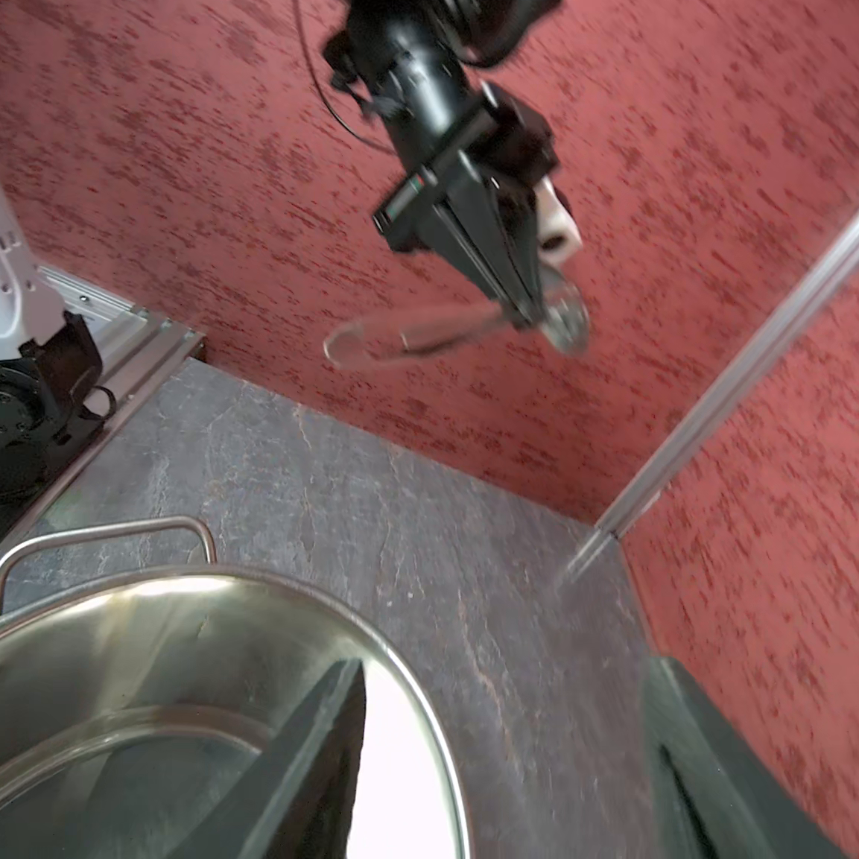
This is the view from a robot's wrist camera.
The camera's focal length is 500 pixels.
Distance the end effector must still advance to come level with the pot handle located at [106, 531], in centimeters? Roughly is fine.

14

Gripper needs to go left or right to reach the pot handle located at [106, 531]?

left

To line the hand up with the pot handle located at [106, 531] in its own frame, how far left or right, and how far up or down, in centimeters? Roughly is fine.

21 left; 9 down

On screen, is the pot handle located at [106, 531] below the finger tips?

no

